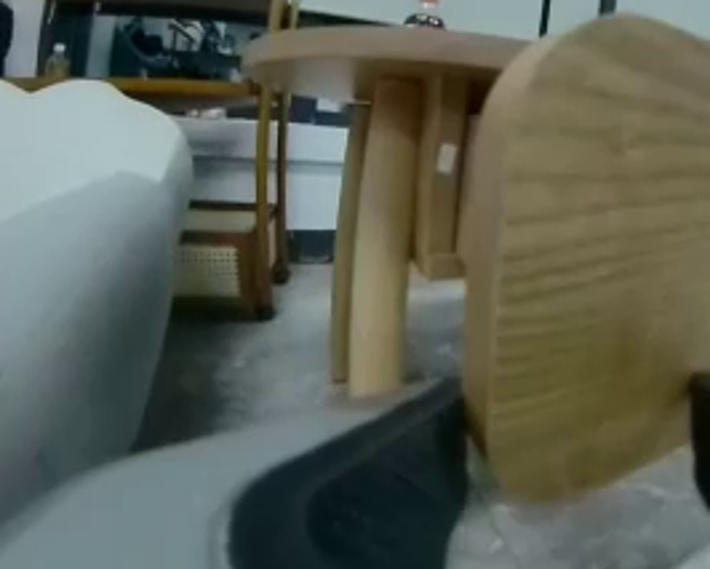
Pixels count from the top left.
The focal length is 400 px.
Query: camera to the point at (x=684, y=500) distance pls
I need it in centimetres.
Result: approximately 37.6 centimetres
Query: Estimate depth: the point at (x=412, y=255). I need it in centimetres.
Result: approximately 25.1 centimetres
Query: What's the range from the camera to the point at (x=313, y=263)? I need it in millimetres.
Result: approximately 1292 millimetres
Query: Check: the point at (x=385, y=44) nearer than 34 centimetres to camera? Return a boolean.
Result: true
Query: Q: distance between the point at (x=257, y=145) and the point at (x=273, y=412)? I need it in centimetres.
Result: approximately 45.9 centimetres
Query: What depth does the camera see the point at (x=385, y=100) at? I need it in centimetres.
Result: approximately 22.7 centimetres
